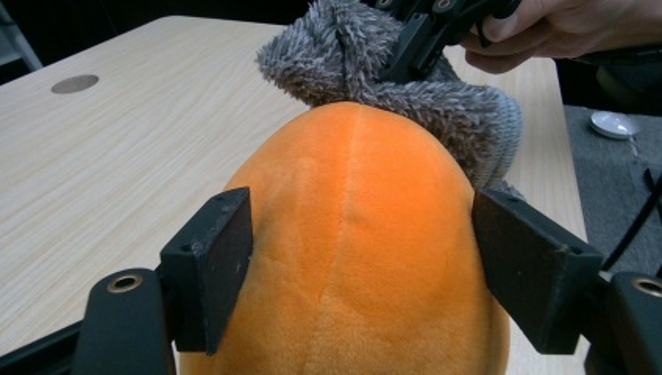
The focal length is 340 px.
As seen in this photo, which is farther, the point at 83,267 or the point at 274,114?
the point at 274,114

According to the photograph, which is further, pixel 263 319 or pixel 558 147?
pixel 558 147

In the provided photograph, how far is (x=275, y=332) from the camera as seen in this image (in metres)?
0.075

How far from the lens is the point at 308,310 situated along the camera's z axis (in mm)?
75

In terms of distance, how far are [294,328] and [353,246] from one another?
0.023m

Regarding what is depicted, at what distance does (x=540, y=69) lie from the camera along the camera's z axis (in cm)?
38.3

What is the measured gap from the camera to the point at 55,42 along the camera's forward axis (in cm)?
164.8

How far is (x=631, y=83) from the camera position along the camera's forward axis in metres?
0.282

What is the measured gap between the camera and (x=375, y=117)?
0.349ft

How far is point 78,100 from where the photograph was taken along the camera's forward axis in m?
0.363

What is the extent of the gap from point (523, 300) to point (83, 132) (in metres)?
0.377

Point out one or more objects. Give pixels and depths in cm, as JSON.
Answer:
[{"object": "ball", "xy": [352, 235], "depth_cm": 8.1}]

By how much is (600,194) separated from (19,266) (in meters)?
1.441

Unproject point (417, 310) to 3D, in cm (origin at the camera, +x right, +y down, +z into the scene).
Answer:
(2.0, 2.8, 7.7)

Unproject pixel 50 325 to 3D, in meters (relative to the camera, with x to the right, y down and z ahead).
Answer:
(-0.150, 0.074, 0.180)

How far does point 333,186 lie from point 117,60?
48.3cm

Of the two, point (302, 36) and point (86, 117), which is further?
point (86, 117)

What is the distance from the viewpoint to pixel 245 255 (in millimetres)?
88
